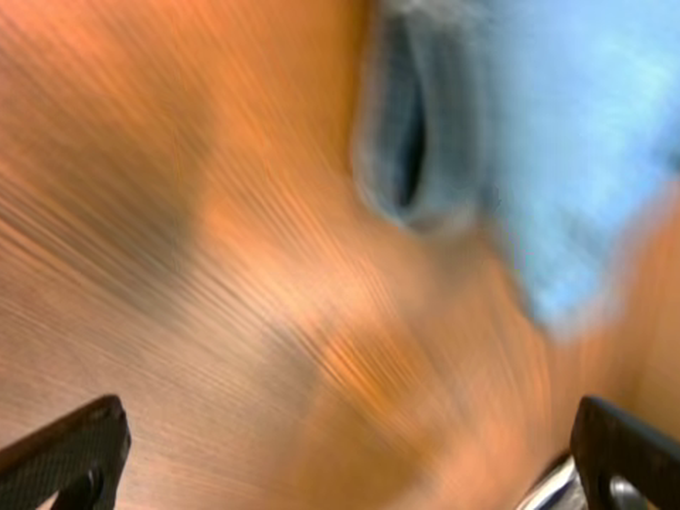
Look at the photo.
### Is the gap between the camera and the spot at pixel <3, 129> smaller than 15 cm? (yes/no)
yes

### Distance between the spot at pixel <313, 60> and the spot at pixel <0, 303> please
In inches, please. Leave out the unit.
4.8

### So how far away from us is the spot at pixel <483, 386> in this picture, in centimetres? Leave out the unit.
36.1

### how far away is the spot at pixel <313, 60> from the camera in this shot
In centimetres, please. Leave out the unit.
16.0

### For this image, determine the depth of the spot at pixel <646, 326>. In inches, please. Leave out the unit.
24.7

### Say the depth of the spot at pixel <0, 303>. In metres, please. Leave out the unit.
0.132

